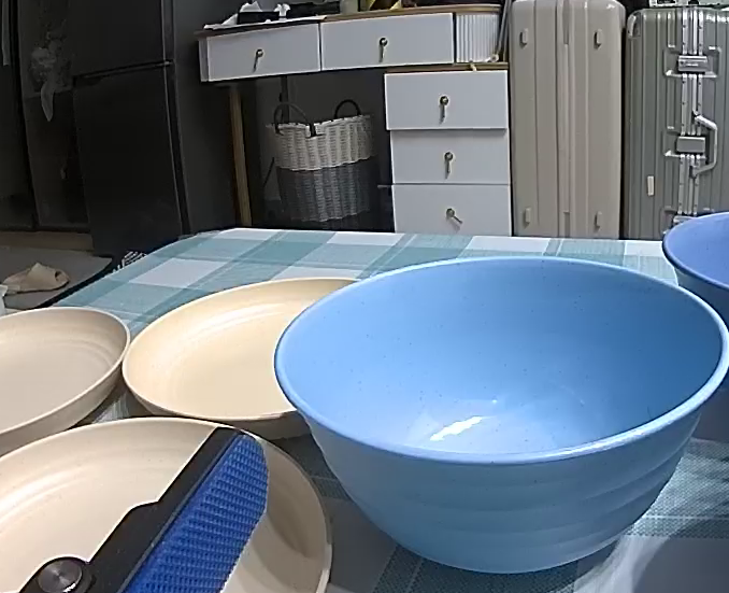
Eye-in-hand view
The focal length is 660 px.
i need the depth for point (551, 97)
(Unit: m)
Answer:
Point (551, 97) sits about 1.76 metres away.
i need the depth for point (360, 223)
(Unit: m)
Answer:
Point (360, 223) sits about 2.25 metres away.
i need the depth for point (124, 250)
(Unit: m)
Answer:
Point (124, 250) sits about 2.56 metres away.
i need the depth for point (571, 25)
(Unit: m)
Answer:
Point (571, 25) sits about 1.66 metres away.
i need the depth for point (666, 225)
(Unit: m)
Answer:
Point (666, 225) sits about 1.75 metres away.
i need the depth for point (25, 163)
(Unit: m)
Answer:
Point (25, 163) sits about 2.80 metres away.
